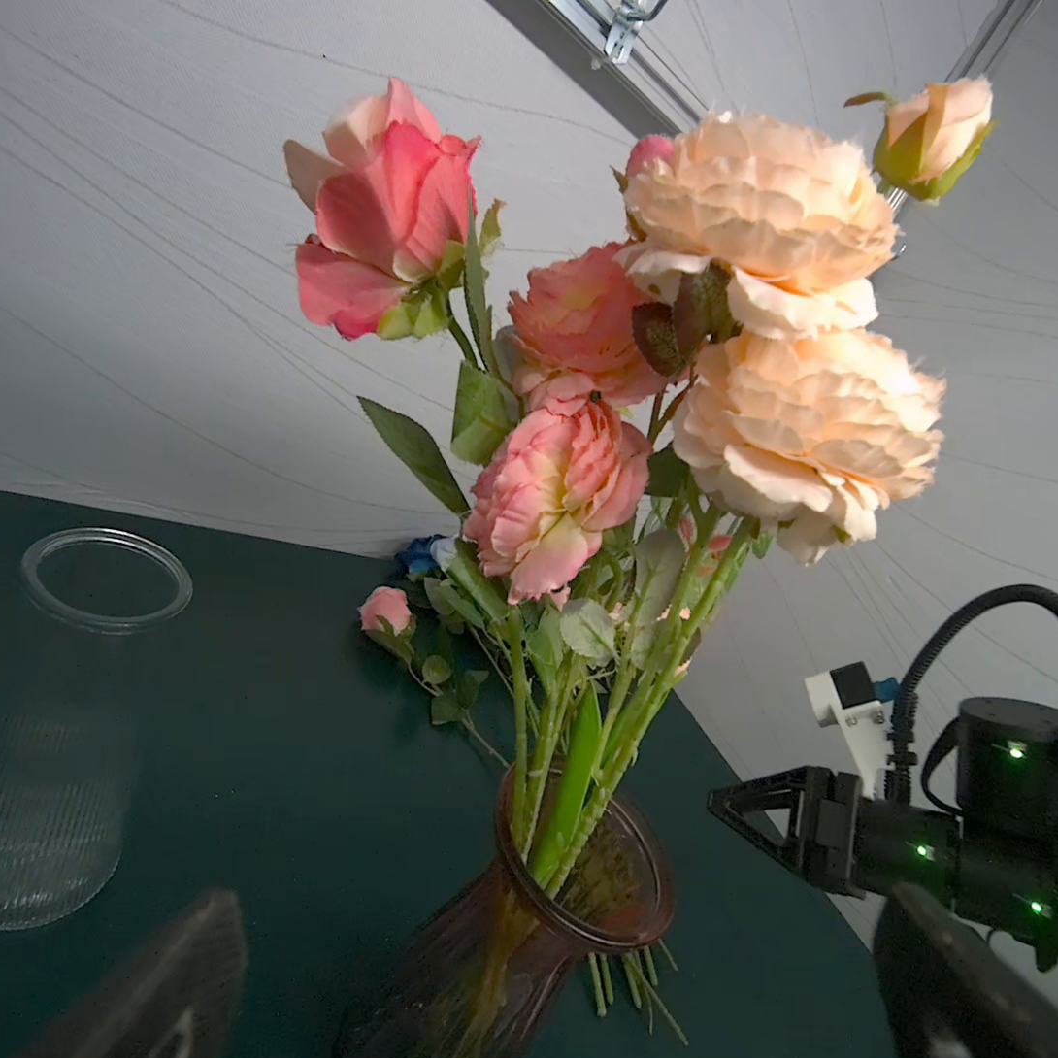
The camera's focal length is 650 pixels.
<question>A laser rangefinder at the camera fires one pulse that strikes both the brown vase at <433, 1041> and the cream flower at <809, 439>. Does the reflection off the brown vase at <433, 1041> come back later?
[a] yes
[b] no</question>
<answer>a</answer>
<question>Of the brown vase at <433, 1041> or the cream flower at <809, 439>, which one would someone be wrong to call the one on the right in this photo?
[a] the cream flower
[b] the brown vase</question>
<answer>b</answer>
<question>Assuming identical actual sizes, which would cover fewer pixels: the brown vase at <433, 1041> or the cream flower at <809, 439>?
[a] the cream flower
[b] the brown vase</question>
<answer>b</answer>
